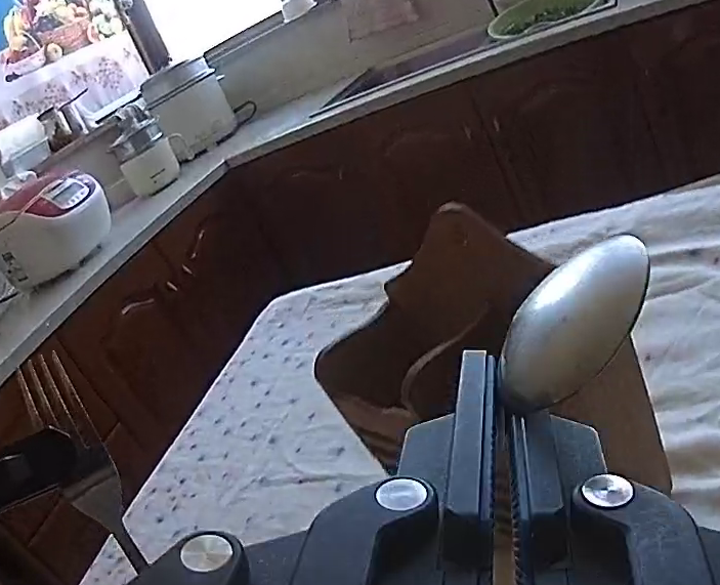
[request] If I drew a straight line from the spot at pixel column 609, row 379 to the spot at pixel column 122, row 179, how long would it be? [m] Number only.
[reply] 1.87
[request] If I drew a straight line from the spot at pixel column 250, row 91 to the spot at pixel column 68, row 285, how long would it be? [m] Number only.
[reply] 1.13
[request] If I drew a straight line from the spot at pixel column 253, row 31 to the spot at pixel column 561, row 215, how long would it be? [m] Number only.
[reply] 1.34
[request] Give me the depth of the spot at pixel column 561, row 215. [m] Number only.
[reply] 1.38
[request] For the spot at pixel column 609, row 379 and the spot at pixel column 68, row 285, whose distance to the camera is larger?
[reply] spot at pixel column 68, row 285
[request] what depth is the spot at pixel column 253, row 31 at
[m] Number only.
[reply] 2.10
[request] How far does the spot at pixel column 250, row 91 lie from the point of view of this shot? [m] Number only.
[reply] 2.12
